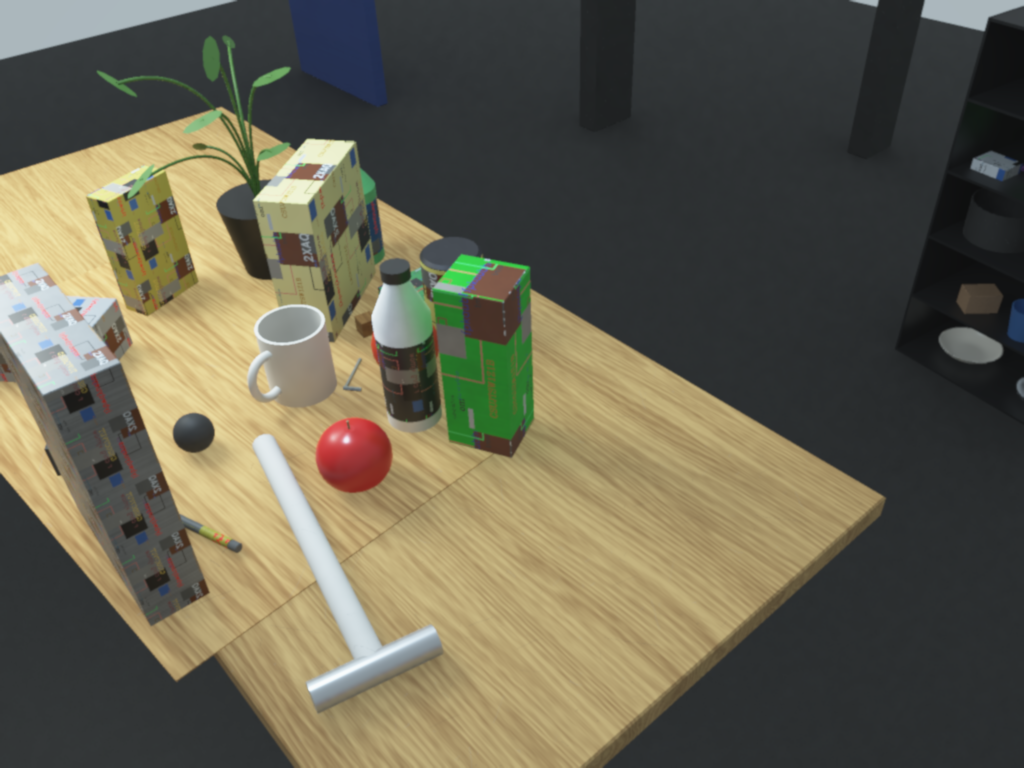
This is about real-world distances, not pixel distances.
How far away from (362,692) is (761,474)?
17.56 inches

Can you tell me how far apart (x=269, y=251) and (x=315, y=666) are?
50.0 centimetres

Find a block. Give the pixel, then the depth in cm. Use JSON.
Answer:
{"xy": [364, 324], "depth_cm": 112.1}

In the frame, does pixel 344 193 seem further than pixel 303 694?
Yes

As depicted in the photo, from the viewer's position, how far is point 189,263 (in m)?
1.221

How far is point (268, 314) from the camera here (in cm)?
102.0

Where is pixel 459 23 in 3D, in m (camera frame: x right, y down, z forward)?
(-0.283, -1.946, 4.913)

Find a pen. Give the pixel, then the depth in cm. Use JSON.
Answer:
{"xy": [211, 534], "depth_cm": 87.1}

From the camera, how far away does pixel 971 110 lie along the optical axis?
211.7 cm

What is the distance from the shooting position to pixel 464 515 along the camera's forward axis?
0.893m

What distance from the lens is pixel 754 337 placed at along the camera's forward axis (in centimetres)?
260.7

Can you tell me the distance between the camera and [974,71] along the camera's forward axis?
2047mm

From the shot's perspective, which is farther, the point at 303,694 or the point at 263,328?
the point at 263,328

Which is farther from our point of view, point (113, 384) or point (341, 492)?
point (341, 492)

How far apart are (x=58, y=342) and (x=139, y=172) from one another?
1.733 ft

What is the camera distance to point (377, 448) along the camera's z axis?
34.91 inches

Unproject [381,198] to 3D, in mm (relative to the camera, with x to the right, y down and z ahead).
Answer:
(-482, -685, 3362)

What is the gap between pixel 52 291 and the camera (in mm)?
741

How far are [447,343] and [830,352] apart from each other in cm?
190.8
